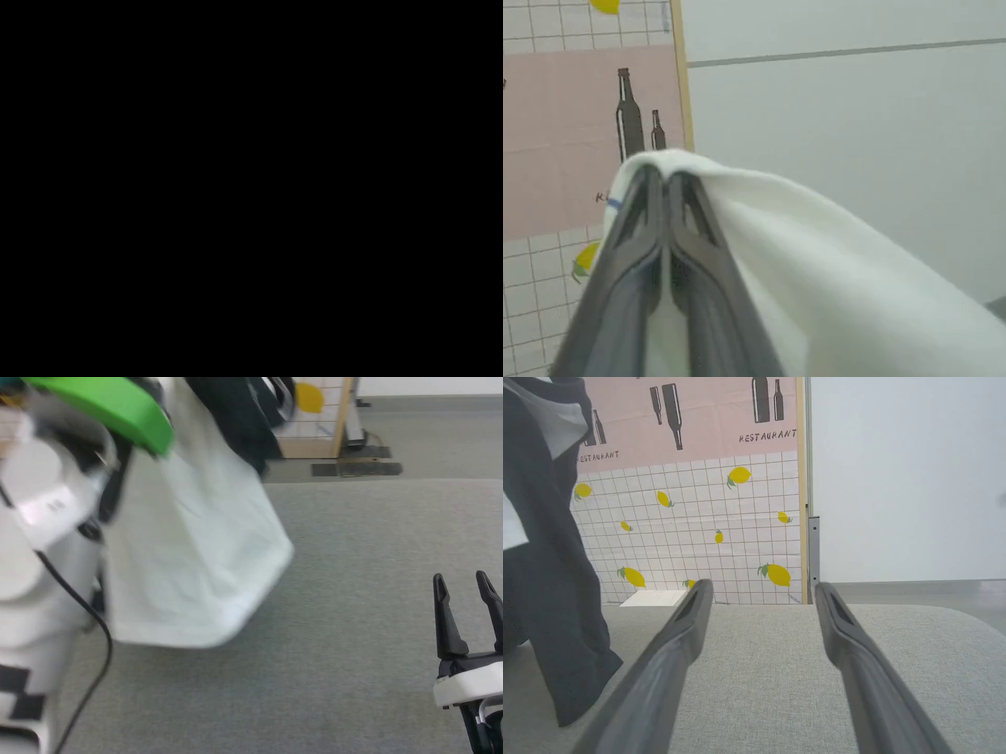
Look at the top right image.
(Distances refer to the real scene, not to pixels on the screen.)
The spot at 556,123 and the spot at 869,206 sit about 82.5 centimetres from each other.
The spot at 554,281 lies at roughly 70.8 centimetres from the camera.
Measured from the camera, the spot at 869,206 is 123.9 centimetres away.
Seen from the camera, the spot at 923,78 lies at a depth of 127.1 centimetres.
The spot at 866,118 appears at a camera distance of 119.6 centimetres.
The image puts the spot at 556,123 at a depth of 67.1 centimetres.
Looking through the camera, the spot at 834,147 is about 116.0 centimetres away.
